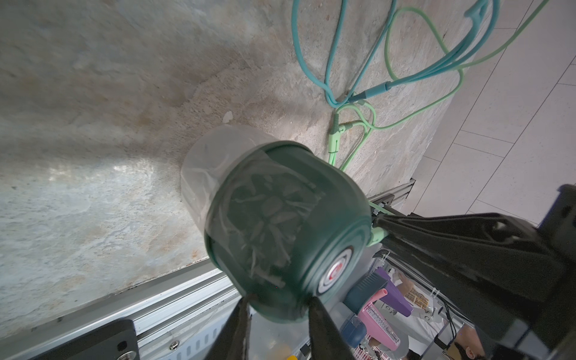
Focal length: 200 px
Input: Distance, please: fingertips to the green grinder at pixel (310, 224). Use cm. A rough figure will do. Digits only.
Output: 4
